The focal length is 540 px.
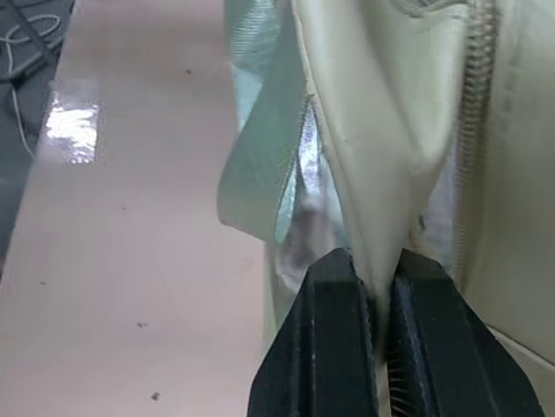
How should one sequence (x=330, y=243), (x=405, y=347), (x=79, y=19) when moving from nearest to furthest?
1. (x=405, y=347)
2. (x=330, y=243)
3. (x=79, y=19)

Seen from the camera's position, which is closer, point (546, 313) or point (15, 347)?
point (546, 313)

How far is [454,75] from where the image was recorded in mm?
82

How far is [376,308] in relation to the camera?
0.08 metres

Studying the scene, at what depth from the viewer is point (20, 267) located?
0.758 feet

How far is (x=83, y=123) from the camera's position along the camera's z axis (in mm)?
280

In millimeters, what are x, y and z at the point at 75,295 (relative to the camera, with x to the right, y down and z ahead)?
(-82, 36, 222)

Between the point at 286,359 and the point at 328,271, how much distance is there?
0.01 metres

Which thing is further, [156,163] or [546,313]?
[156,163]

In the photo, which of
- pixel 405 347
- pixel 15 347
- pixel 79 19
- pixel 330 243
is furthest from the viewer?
pixel 79 19

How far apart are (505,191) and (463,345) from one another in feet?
0.12

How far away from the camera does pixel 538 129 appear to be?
3.34 inches

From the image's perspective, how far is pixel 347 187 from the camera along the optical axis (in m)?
0.08

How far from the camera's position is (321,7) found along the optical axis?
0.273 ft

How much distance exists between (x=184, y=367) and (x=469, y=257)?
13.3cm

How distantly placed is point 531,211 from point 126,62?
0.27m

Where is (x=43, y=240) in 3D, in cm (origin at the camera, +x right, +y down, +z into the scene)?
(-10.1, 1.4, 23.9)

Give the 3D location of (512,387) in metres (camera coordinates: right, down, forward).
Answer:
(0.028, 0.022, 0.062)

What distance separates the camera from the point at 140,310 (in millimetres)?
216

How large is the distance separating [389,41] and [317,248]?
4.0 centimetres

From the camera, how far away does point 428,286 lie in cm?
7.3

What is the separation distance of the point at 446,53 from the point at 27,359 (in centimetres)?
19.2

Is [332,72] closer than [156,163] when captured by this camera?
Yes
